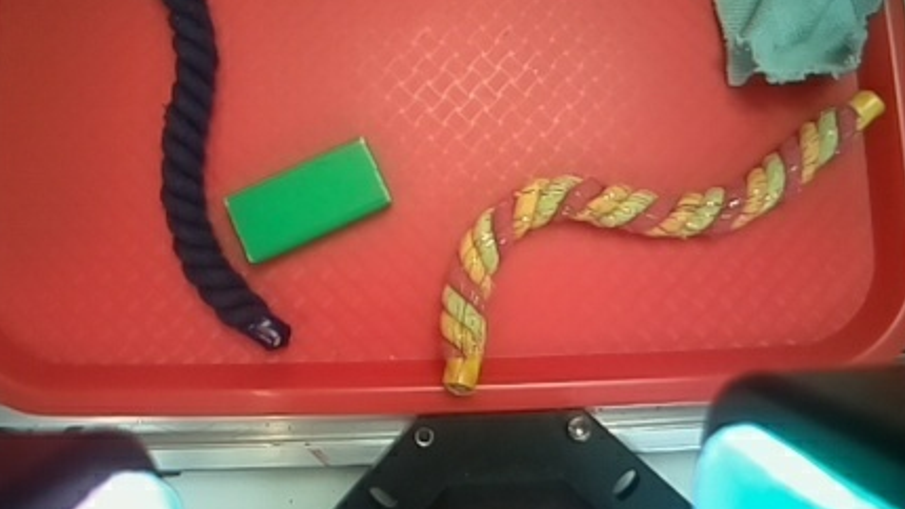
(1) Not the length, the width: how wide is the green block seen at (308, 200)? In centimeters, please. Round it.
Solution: 3 cm
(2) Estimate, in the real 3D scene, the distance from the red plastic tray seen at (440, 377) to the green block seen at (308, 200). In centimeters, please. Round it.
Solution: 8 cm
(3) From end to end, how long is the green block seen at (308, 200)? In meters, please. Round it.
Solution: 0.06 m
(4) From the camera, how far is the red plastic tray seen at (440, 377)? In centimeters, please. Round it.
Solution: 26 cm
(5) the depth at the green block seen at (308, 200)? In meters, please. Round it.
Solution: 0.27 m
